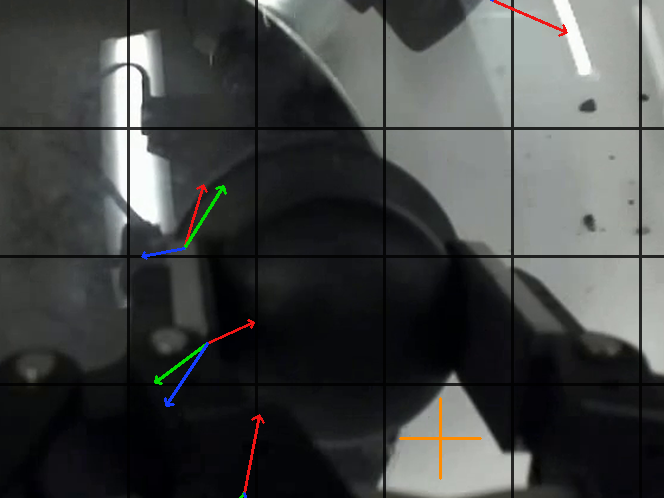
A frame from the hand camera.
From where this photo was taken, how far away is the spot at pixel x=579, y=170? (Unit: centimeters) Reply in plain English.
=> About 36.9 centimetres from the camera.
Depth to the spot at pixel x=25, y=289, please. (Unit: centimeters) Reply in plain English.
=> The camera is 20.6 centimetres from the spot at pixel x=25, y=289.
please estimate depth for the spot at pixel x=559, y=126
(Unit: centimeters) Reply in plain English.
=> The depth is 36.3 centimetres.
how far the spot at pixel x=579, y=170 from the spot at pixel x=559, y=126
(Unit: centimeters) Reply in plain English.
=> Looks like 2.0 centimetres.
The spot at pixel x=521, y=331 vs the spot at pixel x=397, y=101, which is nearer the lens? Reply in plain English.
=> Going with the spot at pixel x=521, y=331.
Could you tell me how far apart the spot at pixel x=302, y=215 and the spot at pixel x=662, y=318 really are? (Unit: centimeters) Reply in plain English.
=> approx 27.1 centimetres
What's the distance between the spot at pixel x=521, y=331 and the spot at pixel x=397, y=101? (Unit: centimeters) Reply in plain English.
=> That's roughly 22.4 centimetres.
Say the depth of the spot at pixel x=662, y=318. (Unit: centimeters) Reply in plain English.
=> 38.9 centimetres from the camera.
